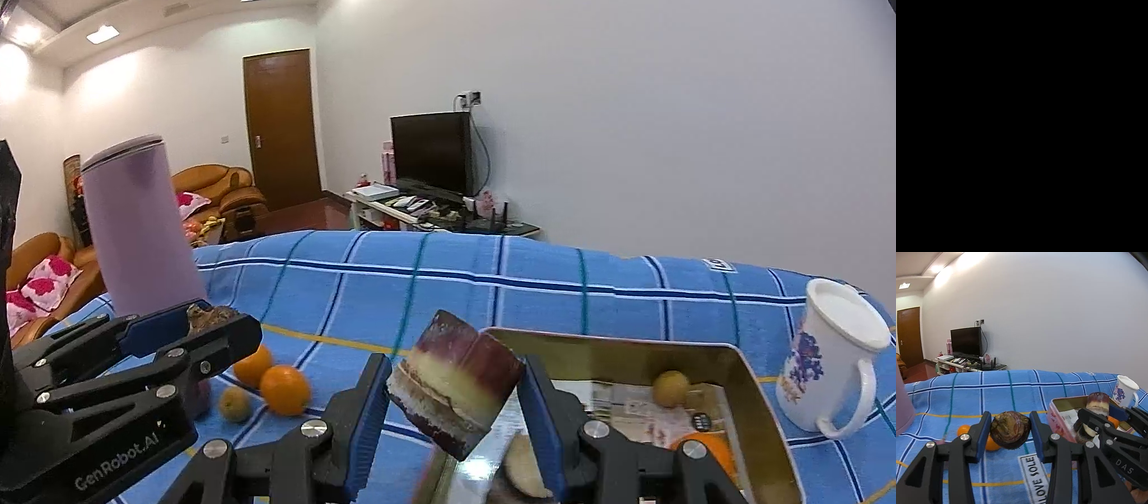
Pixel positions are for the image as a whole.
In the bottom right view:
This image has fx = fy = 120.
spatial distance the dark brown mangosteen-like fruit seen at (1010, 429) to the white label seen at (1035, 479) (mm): 116
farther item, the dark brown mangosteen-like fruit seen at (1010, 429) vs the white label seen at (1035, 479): white label
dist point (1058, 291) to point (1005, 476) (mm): 1488
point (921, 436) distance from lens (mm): 157
